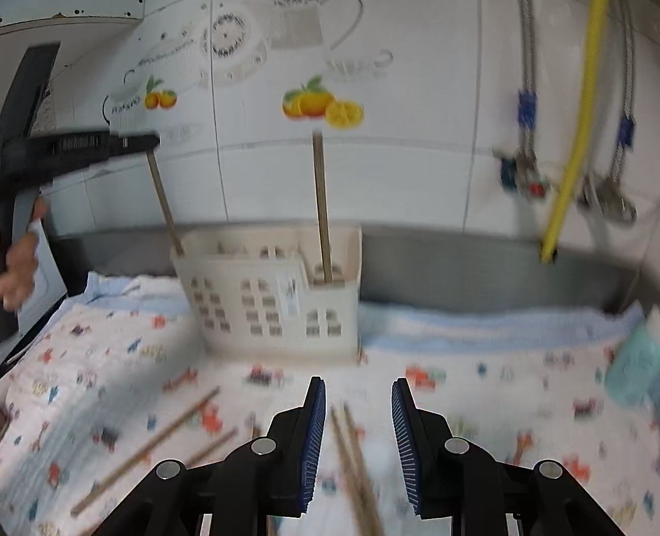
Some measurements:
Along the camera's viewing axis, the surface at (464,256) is 0.379 metres out.
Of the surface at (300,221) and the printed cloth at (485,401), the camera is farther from the surface at (300,221).
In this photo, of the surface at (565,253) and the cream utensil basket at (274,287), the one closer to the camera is the cream utensil basket at (274,287).
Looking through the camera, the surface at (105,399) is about 0.301 metres away.
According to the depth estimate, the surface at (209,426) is 0.278 metres from the camera.
